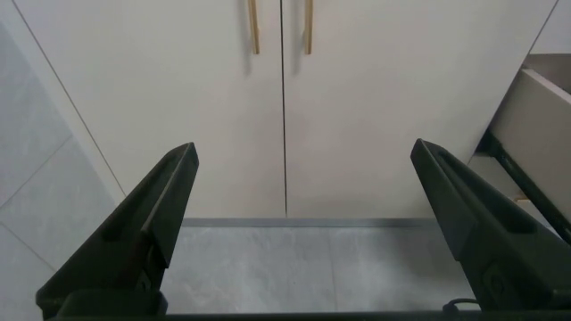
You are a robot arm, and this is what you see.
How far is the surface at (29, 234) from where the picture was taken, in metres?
0.494 metres
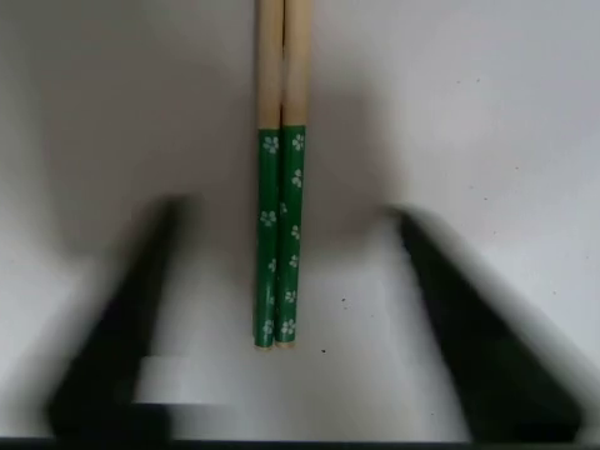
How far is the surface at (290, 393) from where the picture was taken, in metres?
0.166 metres
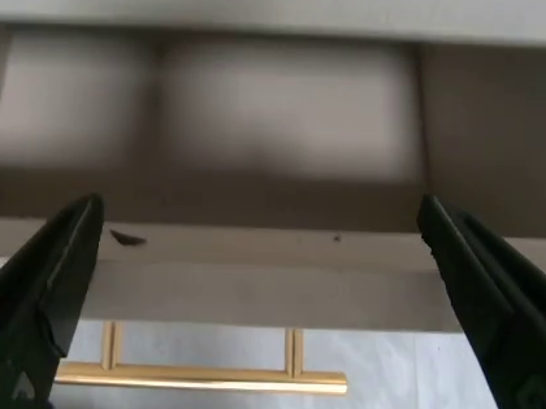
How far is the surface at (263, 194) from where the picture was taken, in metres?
0.327 metres
